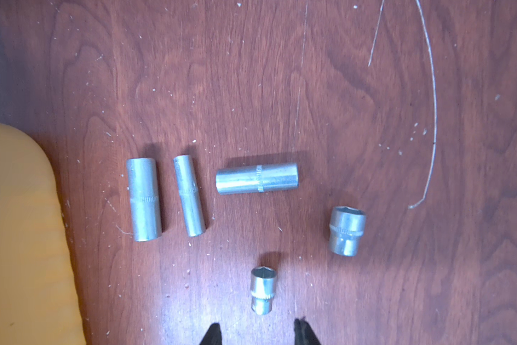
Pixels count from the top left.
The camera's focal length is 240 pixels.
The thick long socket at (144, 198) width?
0.6 inches
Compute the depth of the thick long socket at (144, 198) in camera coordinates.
5.7 inches
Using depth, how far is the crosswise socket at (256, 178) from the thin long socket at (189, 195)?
1.7 inches
